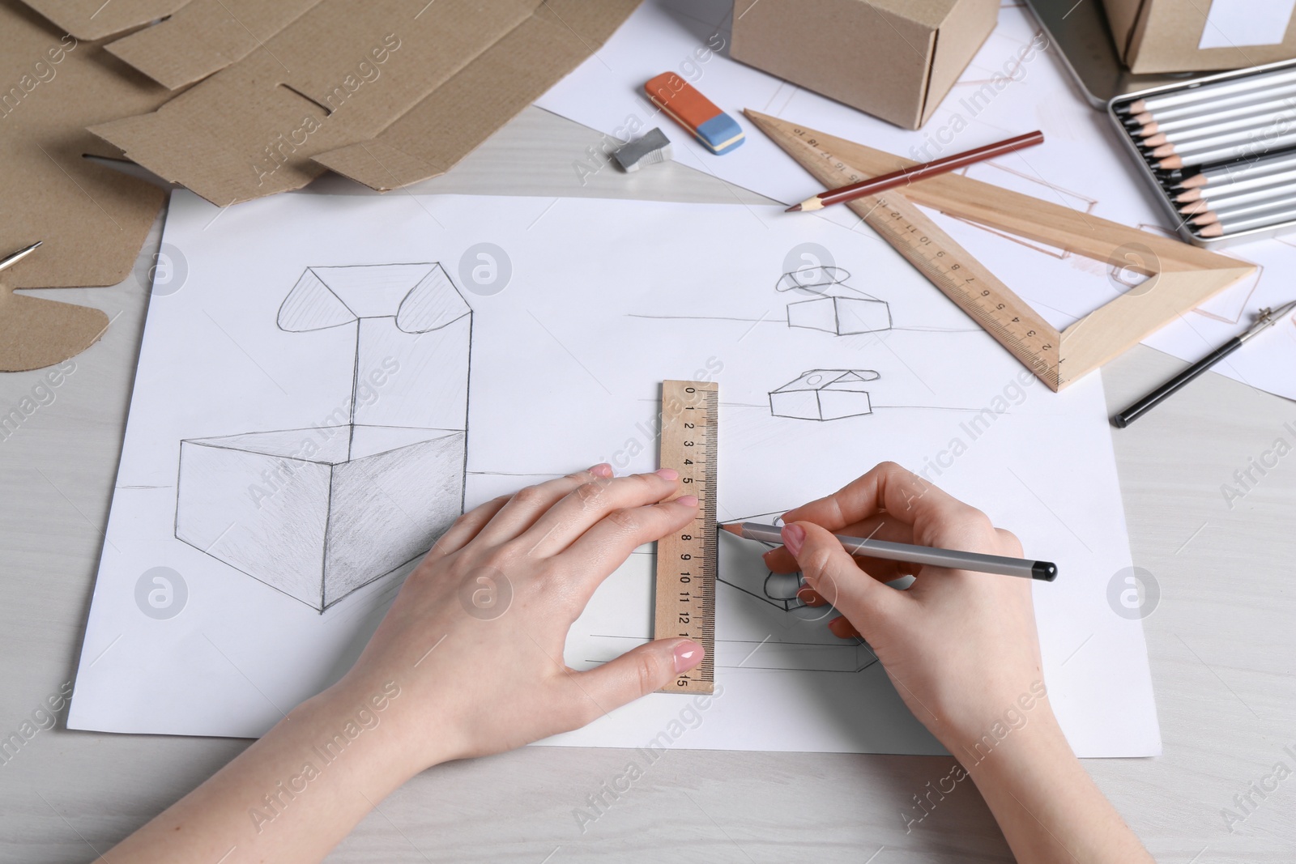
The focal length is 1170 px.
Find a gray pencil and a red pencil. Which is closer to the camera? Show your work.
Gray pencil: at (913, 553), depth ≈ 44.2 cm
Red pencil: at (917, 171), depth ≈ 57.1 cm
Depths: 44.2 < 57.1
Closer: gray pencil
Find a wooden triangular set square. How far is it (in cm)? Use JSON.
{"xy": [1029, 222], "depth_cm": 56.5}
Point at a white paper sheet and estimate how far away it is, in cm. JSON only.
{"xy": [520, 433], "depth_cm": 51.2}
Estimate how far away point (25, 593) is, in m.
0.48
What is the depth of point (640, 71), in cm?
61.4
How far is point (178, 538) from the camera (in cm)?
48.7
